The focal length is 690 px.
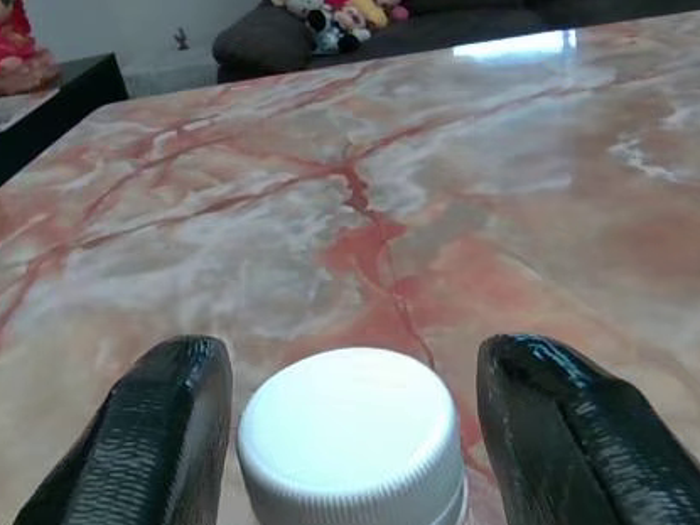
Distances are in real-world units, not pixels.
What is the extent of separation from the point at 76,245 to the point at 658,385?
37.1 cm

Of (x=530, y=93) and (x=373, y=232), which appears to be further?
(x=530, y=93)

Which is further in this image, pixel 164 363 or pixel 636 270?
pixel 636 270

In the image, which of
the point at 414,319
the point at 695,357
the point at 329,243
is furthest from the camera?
the point at 329,243

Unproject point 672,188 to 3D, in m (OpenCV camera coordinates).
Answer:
(0.175, -0.040, 0.387)

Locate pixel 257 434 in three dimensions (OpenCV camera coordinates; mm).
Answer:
(-12, 23, 90)

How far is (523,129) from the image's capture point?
0.50 meters

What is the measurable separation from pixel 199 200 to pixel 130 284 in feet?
0.36

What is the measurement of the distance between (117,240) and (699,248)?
0.34 metres

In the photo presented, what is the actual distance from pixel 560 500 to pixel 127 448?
46 millimetres

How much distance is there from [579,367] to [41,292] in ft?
1.30

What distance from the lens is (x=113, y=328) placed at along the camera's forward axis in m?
0.36

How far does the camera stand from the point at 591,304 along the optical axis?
309mm

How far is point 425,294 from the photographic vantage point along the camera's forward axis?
337 mm

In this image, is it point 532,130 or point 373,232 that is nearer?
point 373,232

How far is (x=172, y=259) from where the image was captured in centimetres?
41.9

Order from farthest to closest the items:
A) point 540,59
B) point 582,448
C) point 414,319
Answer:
point 540,59, point 414,319, point 582,448

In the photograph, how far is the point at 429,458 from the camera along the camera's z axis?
0.276 ft

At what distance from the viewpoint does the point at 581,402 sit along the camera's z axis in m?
0.07

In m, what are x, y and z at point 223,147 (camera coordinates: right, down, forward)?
(-0.107, -0.097, 0.580)

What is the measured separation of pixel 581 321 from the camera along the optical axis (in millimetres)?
300

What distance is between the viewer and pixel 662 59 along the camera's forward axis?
0.57 m

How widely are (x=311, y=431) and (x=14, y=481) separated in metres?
0.24
